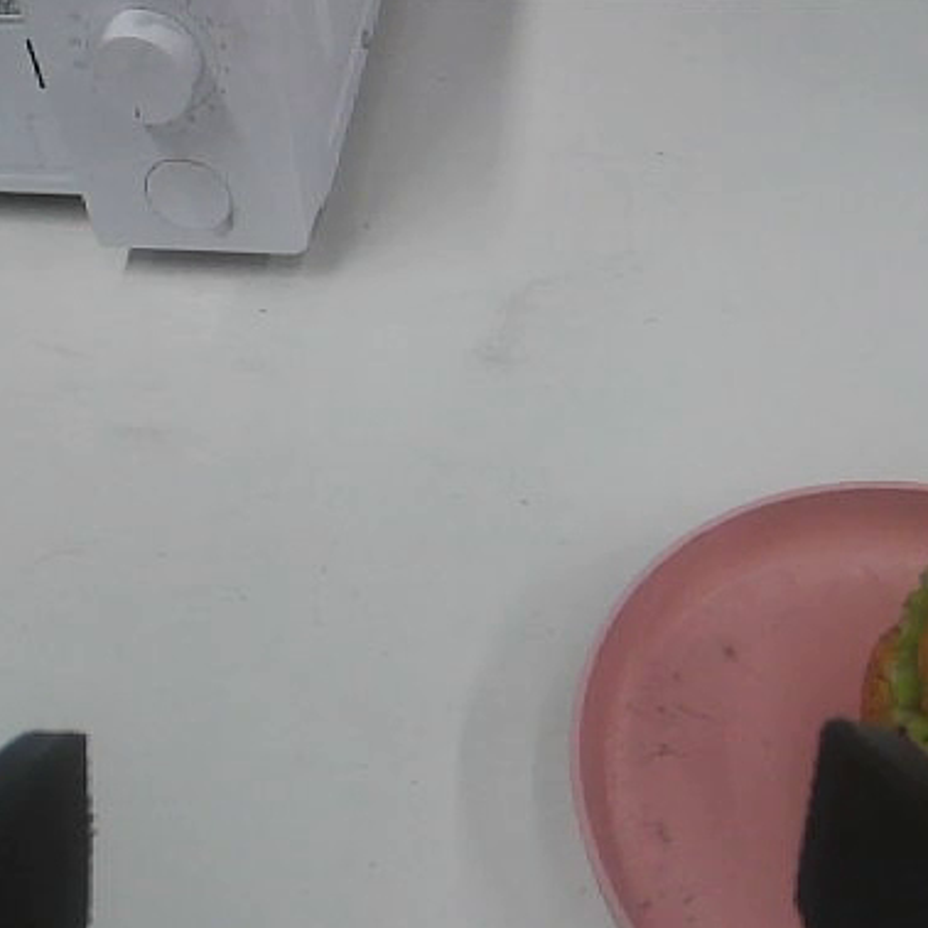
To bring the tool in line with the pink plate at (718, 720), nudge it right.
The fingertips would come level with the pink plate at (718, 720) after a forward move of 23.2 cm.
